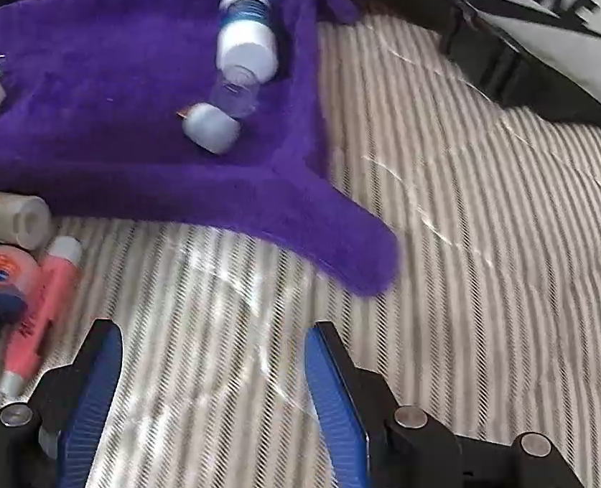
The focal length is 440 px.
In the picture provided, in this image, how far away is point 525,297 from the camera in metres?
0.204

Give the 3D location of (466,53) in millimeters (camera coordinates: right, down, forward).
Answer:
(123, -130, 277)

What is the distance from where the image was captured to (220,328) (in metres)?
0.195

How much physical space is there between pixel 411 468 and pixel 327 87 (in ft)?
0.832

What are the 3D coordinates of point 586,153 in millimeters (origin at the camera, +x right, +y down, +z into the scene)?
(203, -57, 257)

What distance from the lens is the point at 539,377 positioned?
0.183m

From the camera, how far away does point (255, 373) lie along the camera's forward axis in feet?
0.607

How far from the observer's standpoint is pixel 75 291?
20.2 centimetres

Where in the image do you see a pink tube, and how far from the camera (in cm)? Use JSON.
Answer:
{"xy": [44, 306], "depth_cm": 18.6}

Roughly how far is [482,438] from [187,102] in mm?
251

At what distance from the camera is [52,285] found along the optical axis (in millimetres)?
191

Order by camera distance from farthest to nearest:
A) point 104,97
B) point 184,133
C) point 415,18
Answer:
point 415,18, point 104,97, point 184,133

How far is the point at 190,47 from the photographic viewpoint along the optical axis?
0.972 ft

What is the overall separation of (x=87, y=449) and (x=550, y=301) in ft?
0.707

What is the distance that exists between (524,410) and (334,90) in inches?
8.68

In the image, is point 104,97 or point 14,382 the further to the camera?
point 104,97

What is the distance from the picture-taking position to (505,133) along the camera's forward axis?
0.863 feet

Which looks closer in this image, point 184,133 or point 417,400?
point 417,400
